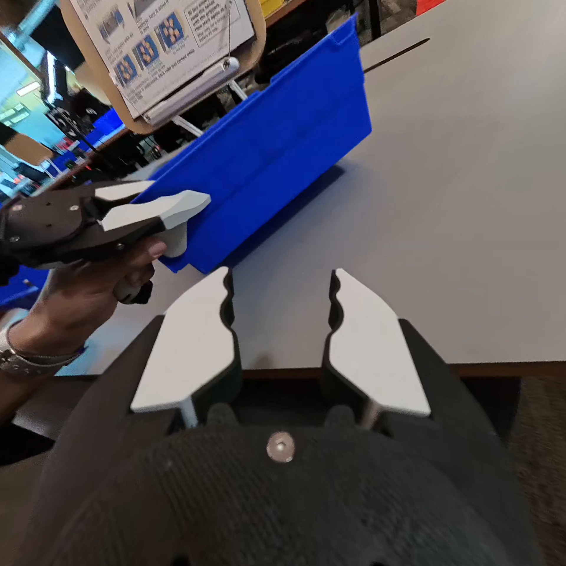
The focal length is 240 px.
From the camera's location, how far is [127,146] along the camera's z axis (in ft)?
6.733

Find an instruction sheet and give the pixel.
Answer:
(171, 52)

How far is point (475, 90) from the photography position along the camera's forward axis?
29.8cm

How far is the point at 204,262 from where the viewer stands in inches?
10.59

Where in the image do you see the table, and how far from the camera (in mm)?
(459, 214), 212 mm

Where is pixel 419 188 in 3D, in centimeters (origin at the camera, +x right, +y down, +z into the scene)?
(14.4, -9.9, 24.9)

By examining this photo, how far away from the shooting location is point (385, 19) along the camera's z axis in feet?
9.575

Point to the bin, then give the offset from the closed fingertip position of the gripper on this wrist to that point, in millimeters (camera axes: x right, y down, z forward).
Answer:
(275, 159), offset (-7, -121, 99)

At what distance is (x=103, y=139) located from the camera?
6.497ft

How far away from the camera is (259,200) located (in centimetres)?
26.1

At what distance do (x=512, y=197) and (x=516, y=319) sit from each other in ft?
0.376

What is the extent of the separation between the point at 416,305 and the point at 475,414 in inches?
5.35

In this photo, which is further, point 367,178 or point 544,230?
point 367,178

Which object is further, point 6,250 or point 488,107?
point 488,107

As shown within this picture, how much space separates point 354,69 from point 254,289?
0.247 m

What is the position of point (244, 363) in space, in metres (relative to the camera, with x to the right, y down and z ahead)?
(-0.036, 0.076, 0.224)

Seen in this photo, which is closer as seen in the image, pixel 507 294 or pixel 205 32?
pixel 507 294

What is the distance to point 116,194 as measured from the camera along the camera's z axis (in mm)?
208

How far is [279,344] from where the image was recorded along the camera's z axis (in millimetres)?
219

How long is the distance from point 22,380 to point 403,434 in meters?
0.352
